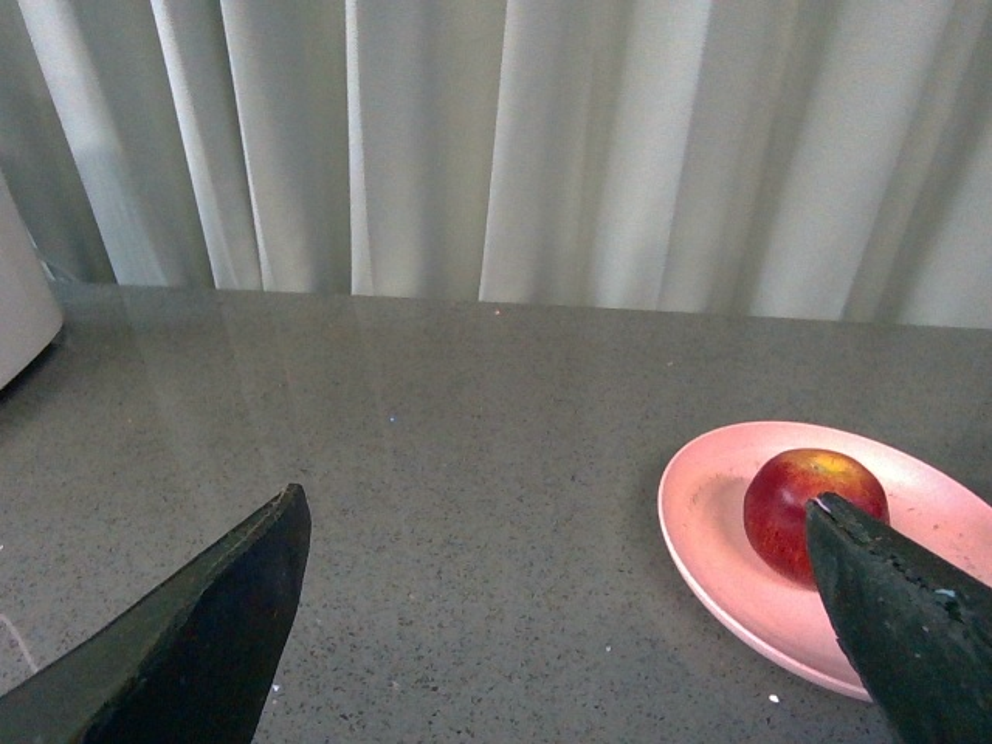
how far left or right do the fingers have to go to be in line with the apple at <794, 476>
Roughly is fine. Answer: Right 17 centimetres.
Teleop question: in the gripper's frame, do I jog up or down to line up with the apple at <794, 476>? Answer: Down.
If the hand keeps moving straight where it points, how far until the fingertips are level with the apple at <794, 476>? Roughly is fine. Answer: 21 centimetres.
